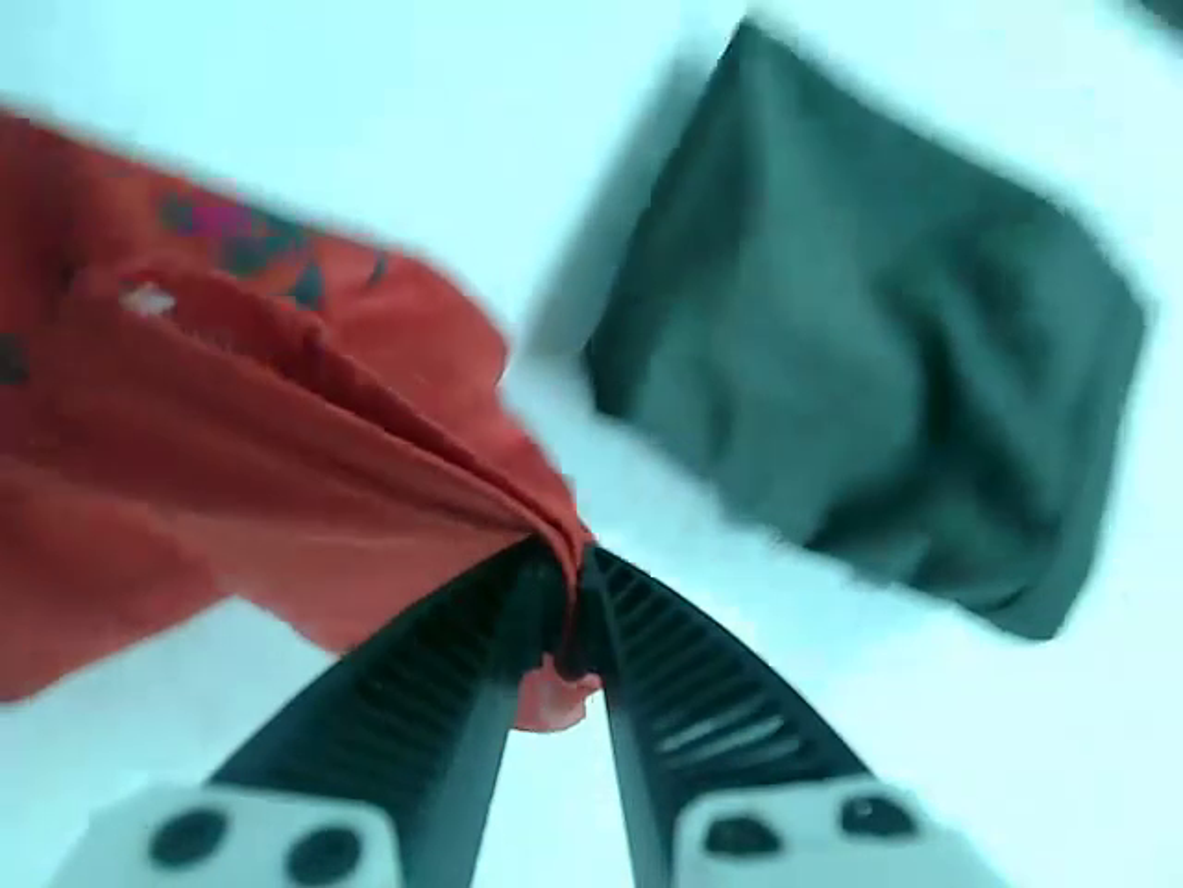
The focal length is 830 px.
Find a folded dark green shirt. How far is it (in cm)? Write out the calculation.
Position in the image: (869, 370)
Opposite edges: (641, 215), (1116, 465)
Size in the image = sqrt((1116 - 641)^2 + (465 - 215)^2) = 537 px
True size ≈ 17.6 cm
Depth = focal length * true size / size in the image = 830 * 17.6 / 537 = 27.2 cm
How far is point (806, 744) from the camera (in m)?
0.09
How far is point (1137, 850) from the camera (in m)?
0.31
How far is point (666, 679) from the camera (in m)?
0.10
